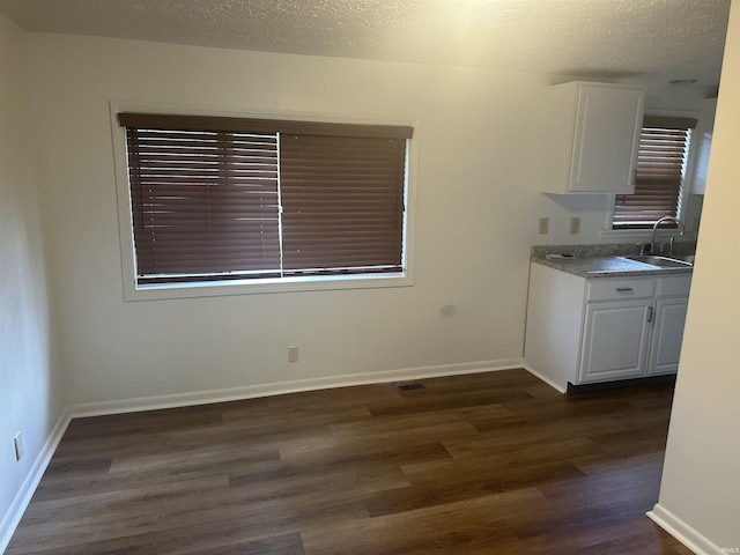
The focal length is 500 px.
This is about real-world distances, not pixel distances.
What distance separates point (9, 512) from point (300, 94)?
2.58 m

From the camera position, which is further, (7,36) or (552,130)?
(552,130)

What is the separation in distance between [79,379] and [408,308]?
85.5 inches

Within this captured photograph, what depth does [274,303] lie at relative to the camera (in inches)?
130

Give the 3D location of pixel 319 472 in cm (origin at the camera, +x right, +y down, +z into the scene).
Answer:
(-26, 100, 256)

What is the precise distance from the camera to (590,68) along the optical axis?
331cm

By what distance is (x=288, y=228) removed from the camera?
324cm

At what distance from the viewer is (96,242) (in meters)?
2.92

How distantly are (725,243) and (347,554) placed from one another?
190 centimetres

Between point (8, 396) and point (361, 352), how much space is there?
6.74 ft

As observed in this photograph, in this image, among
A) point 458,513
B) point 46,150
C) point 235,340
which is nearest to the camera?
point 458,513

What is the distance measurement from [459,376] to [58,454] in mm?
2598

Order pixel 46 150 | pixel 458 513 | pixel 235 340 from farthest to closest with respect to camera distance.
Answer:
1. pixel 235 340
2. pixel 46 150
3. pixel 458 513

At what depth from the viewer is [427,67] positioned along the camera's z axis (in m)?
3.28

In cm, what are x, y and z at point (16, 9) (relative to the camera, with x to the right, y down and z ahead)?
(-161, -122, 228)

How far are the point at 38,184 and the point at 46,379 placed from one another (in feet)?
3.52

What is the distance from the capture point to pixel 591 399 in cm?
341

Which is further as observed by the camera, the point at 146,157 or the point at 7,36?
the point at 146,157

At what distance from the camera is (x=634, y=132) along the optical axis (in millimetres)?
3508

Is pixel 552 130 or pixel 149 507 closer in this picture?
pixel 149 507

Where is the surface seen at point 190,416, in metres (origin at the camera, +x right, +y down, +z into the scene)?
(-1.12, 0.87, 3.10)

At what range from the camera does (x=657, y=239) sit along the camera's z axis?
414 centimetres

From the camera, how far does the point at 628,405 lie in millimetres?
3334
